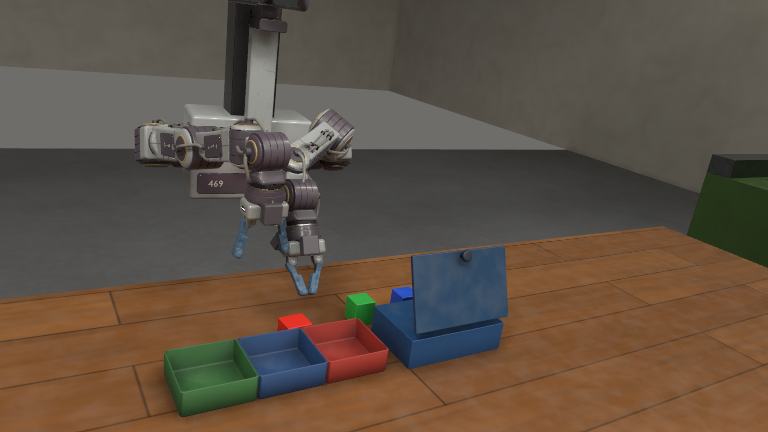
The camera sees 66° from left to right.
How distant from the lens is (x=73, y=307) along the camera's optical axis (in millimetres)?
1119

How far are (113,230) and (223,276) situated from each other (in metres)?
2.624

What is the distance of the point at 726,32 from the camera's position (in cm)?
650.2

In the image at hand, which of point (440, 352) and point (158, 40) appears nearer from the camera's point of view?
point (440, 352)

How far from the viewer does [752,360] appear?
1.281m

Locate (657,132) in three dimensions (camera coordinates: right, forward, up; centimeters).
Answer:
(338.7, 727.2, 103.4)

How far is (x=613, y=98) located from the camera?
7.779 metres

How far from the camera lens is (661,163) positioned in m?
7.250

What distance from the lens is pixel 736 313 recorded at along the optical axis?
151.3cm

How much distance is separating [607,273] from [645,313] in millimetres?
235

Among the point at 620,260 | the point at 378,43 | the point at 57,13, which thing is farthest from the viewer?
the point at 378,43

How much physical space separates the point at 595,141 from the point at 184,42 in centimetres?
690.5

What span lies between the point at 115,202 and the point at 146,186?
1.417 ft

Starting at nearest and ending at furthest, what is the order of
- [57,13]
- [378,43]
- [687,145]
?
[687,145]
[57,13]
[378,43]

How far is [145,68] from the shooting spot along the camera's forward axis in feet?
32.404

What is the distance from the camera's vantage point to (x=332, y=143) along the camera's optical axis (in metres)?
1.268

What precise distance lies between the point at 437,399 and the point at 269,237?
116.61 inches

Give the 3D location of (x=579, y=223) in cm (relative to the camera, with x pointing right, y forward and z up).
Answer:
(168.6, 506.5, -6.5)

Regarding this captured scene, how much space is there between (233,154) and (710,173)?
365.3 centimetres

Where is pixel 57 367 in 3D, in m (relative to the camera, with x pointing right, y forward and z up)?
(-0.524, 0.943, -0.243)

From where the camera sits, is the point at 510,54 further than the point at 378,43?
No

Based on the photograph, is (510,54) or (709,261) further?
(510,54)

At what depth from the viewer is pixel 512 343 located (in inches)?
47.70
